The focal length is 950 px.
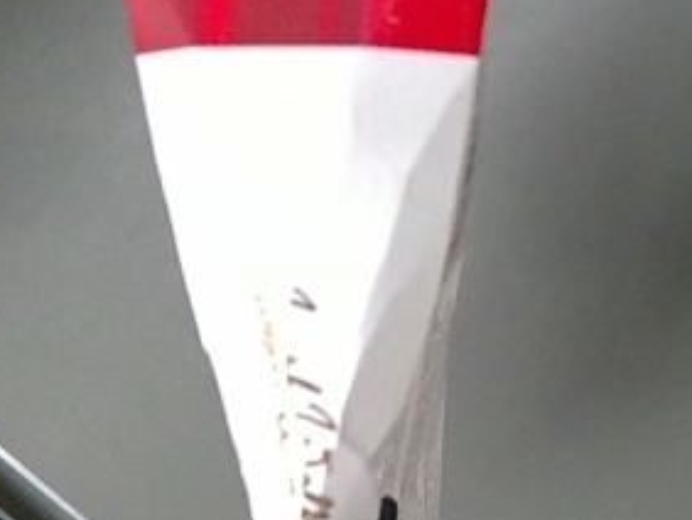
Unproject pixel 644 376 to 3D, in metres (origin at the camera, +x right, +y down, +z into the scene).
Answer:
(0.171, 0.066, 0.535)

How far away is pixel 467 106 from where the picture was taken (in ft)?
0.36

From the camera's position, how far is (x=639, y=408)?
0.54 m

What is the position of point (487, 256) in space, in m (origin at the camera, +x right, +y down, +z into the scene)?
(0.080, -0.002, 0.532)

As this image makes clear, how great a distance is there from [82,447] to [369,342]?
1.738ft

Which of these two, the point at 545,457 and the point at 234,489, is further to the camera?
the point at 234,489

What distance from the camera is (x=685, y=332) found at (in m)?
0.52

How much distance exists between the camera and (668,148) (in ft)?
1.64

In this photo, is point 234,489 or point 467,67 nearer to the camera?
point 467,67

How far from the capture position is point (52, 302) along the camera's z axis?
22.84 inches

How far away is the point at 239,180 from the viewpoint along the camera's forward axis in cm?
10.9

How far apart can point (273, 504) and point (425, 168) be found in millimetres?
42

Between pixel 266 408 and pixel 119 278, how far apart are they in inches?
18.74

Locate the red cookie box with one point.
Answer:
(312, 150)

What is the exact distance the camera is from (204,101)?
0.360ft

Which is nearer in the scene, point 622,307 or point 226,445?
point 622,307

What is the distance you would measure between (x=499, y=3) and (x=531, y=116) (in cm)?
6.2

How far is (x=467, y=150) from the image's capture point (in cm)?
11.2
